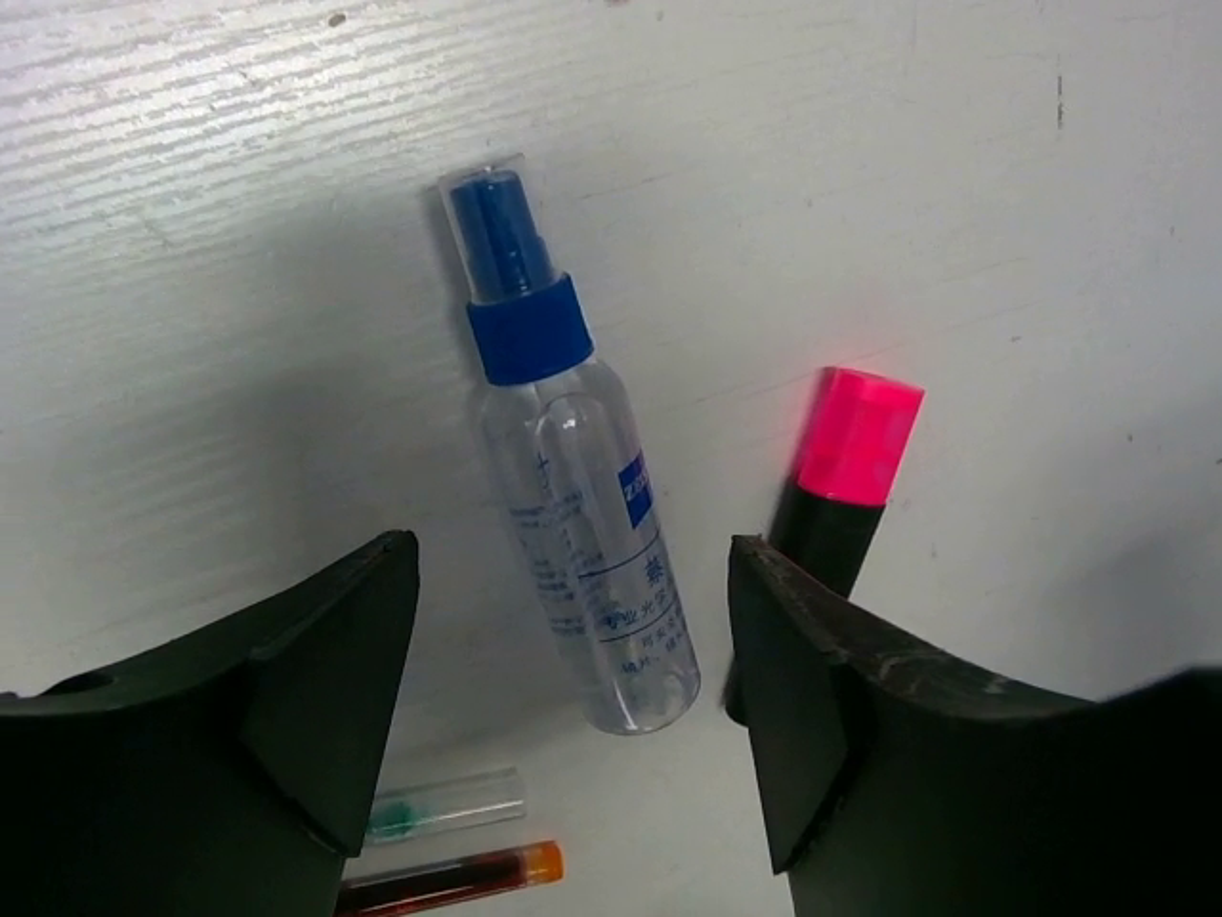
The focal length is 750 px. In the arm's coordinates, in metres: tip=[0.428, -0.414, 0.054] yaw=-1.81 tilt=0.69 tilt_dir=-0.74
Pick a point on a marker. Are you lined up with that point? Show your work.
Marker: pixel (863, 415)
Where the gripper would land if it went straight down: (555, 534)
Offset right in the picture ≈ 0.086 m
Offset up in the picture ≈ 0.017 m
Picture right, in the arm's axes = (cos(yaw), sin(yaw)) = (cos(-1.81), sin(-1.81)) = (-0.237, -0.972)
Picture up, in the arm's axes = (-sin(yaw), cos(yaw)) = (0.972, -0.237)
Move = offset right · picture right + offset up · picture up = 0.086 · (-0.237, -0.972) + 0.017 · (0.972, -0.237) = (-0.004, -0.088) m
Target = tip + move = (0.428, -0.414) + (-0.004, -0.088) = (0.424, -0.502) m
Length of the move = √((-0.004)² + (-0.088)²) = 0.088 m
Lined up (within 0.02 m)? 0.088 ≥ 0.02, so no
